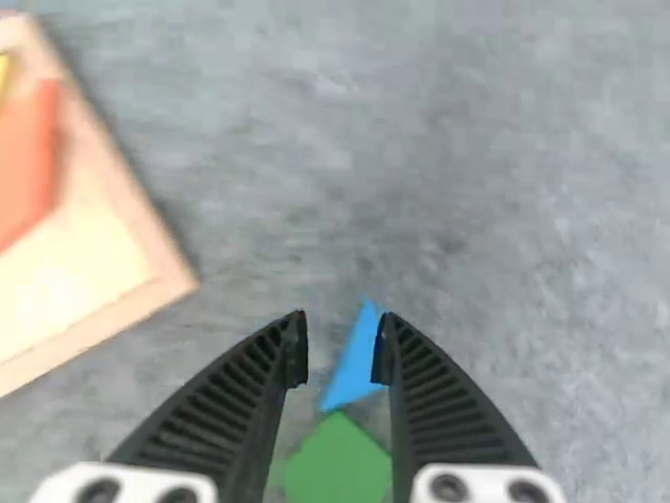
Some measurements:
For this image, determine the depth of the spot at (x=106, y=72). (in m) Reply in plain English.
The distance between the lens and the spot at (x=106, y=72) is 0.189 m.
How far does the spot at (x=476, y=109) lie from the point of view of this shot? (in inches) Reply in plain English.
From the lens, the spot at (x=476, y=109) is about 8.1 in away.
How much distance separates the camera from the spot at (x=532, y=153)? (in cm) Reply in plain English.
The spot at (x=532, y=153) lies at roughly 20.8 cm from the camera.
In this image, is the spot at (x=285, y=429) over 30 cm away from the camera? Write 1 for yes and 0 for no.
0
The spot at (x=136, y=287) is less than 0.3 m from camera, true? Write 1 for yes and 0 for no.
1
